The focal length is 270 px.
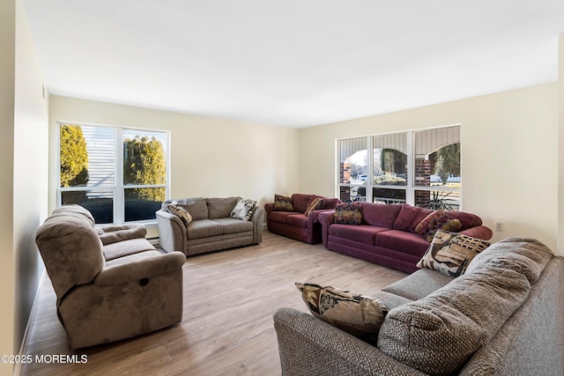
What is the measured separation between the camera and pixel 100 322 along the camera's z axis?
196 cm

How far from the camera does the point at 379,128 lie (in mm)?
5188

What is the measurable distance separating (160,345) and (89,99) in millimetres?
3943

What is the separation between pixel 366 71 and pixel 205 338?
3.10 m

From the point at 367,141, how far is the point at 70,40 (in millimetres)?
4743

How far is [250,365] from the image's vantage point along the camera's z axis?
72.0 inches

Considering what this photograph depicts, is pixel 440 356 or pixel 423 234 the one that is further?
pixel 423 234

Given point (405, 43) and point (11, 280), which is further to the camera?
point (405, 43)

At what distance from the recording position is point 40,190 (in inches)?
116

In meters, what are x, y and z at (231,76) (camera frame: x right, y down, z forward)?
(-0.60, -1.32, 3.19)

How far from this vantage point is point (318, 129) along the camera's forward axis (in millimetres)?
6367

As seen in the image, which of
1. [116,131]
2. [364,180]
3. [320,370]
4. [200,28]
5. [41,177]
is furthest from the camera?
[364,180]

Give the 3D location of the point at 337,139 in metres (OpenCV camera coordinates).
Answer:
(1.22, -1.07, 5.96)

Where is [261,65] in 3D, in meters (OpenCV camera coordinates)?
(-0.22, -1.32, 2.89)

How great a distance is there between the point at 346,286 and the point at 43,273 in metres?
3.68

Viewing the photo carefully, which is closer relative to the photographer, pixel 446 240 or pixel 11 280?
pixel 11 280

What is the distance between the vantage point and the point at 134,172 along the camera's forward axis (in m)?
4.71

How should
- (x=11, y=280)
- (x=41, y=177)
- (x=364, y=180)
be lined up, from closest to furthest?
(x=11, y=280), (x=41, y=177), (x=364, y=180)

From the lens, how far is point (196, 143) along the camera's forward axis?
526cm

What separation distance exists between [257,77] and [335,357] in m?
3.03

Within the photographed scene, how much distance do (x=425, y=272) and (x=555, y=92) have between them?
9.97 feet

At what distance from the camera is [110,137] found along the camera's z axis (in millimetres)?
4477

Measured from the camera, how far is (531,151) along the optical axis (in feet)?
11.5
